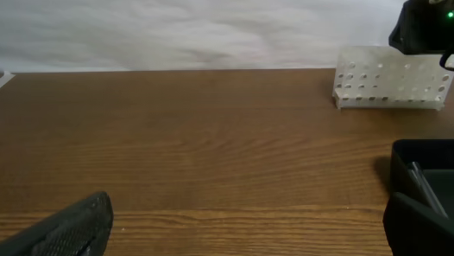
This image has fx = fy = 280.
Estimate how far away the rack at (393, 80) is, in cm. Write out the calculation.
True size ≈ 18.4 cm
Opposite edges: (335, 77), (452, 79)
Size in pixels = √((452 − 335)² + (79 − 77)²) = 117 px
Depth = focal length × true size / size in pixels = 280 × 18.4 / 117 = 44.0 cm
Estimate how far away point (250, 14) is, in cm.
57.7
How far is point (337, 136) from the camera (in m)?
0.41
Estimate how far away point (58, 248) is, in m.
0.07
